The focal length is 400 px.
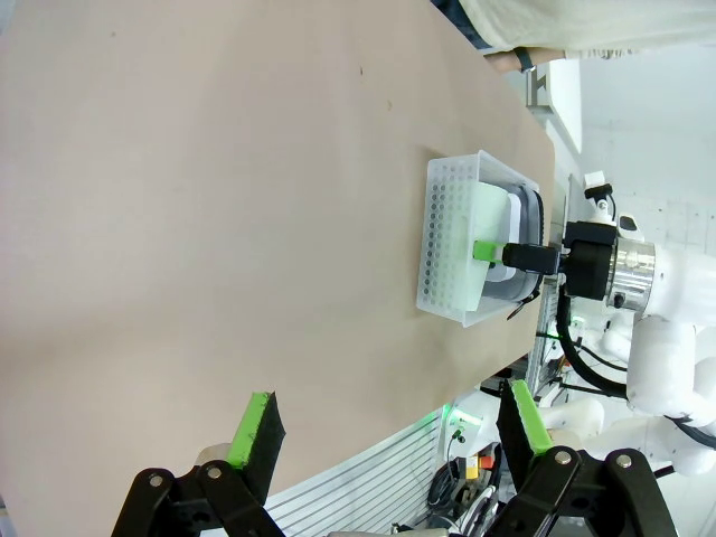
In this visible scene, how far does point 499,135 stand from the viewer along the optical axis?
68.0 centimetres

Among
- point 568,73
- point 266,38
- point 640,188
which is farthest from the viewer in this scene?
point 640,188

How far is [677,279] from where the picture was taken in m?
0.356

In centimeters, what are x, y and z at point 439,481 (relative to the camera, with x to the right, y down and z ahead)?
(21.3, 56.1, 107.7)

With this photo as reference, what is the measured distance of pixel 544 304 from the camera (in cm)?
190.3

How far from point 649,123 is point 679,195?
0.720m

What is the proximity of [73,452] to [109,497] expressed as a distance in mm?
48

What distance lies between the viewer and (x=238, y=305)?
1.016ft

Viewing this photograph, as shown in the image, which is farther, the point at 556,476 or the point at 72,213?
the point at 72,213

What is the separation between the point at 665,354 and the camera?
39.6cm

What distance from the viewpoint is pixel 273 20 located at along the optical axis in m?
0.281

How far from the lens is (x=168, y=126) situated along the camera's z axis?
0.237 m

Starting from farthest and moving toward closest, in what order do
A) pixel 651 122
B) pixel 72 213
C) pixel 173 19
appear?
pixel 651 122 → pixel 173 19 → pixel 72 213

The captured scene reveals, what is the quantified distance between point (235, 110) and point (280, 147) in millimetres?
53

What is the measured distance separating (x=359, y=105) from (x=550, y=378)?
226.3cm

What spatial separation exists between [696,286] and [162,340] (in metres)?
0.519

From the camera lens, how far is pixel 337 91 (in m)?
0.353

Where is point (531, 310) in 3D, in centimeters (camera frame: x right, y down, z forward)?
(44.9, 5.7, 103.1)

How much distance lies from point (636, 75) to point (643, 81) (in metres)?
0.084

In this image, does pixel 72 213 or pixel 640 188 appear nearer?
pixel 72 213

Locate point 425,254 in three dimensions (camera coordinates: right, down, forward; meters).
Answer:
(0.076, -0.044, 0.509)

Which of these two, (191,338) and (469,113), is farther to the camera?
(469,113)

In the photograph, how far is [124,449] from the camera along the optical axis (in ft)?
0.787
